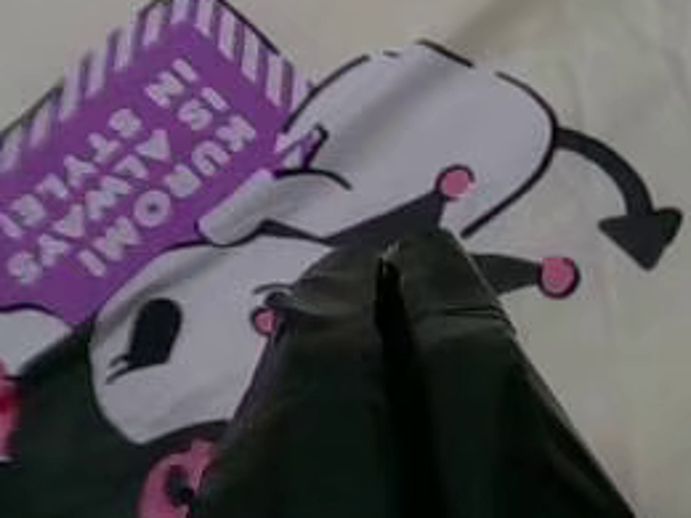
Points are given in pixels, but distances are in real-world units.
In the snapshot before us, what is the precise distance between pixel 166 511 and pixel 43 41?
150 mm

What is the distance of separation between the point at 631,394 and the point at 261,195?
11.3cm

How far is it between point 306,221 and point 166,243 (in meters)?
0.041

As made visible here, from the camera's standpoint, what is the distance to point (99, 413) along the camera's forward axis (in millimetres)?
302

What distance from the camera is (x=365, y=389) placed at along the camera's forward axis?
0.251 ft

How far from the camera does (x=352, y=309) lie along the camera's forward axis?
0.286 feet

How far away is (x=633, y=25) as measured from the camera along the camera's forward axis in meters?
0.316

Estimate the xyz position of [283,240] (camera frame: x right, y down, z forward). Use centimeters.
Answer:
(-1.8, -0.6, 30.1)

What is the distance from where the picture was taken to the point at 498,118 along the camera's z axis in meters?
0.307

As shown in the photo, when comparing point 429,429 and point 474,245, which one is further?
point 474,245

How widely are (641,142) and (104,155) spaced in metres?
0.155

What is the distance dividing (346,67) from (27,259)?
0.110m

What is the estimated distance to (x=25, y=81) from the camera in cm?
32.9

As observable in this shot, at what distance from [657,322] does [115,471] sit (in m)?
0.152

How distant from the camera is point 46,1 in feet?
1.115

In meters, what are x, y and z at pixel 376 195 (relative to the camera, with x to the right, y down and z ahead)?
(0.008, -0.018, 0.302)

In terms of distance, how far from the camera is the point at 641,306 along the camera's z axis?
0.953ft

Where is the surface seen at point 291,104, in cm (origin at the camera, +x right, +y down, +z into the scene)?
(-1.6, -4.6, 31.6)

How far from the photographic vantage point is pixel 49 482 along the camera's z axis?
0.307 meters

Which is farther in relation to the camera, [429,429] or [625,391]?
[625,391]
